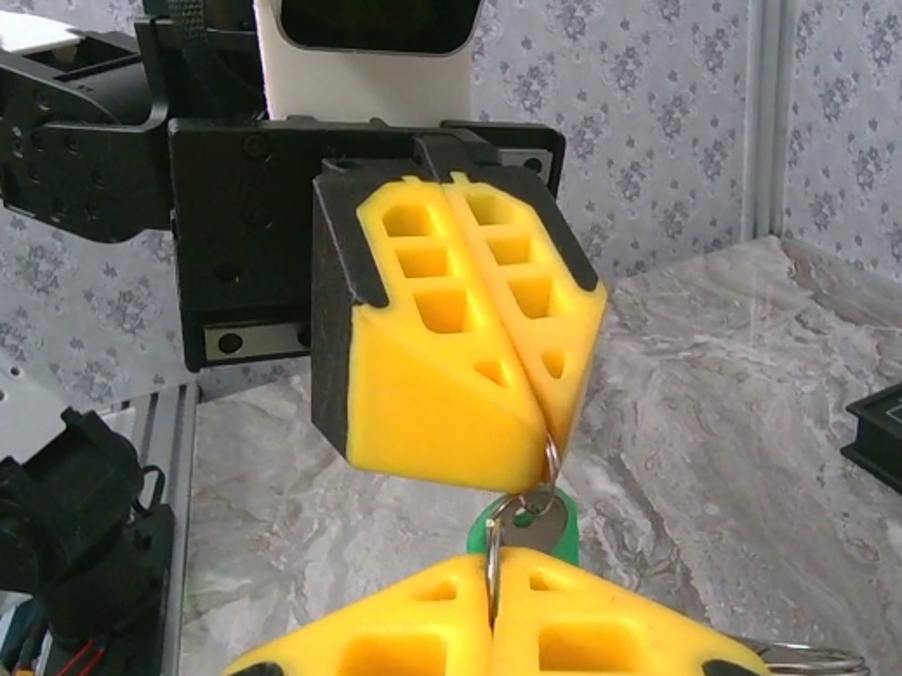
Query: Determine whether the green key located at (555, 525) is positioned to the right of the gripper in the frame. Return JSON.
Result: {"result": true}
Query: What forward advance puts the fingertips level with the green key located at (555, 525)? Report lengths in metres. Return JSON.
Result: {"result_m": 0.025}
